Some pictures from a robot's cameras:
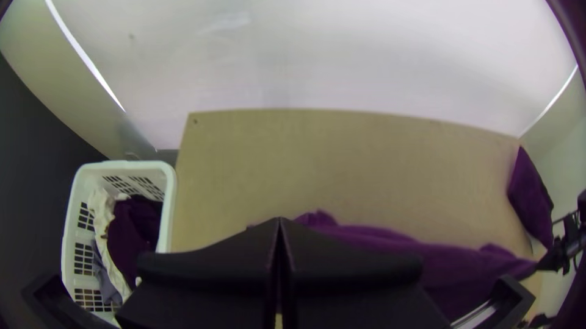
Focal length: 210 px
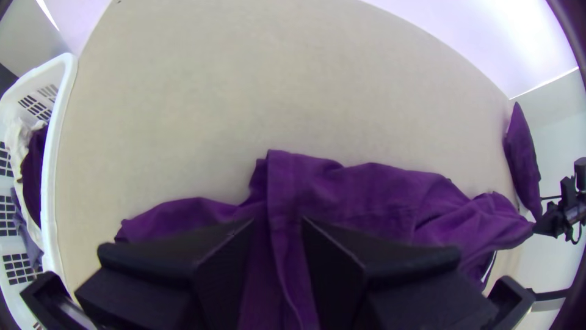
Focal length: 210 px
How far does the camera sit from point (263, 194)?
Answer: 0.159 m
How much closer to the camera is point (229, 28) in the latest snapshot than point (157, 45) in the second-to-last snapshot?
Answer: 0.190 m
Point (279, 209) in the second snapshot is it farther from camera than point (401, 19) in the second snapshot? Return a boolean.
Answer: false
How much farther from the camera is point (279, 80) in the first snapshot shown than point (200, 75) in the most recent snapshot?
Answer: 0.326 m
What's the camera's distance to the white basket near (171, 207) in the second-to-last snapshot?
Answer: 0.359 m
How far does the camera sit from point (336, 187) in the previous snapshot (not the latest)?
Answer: 0.365 m
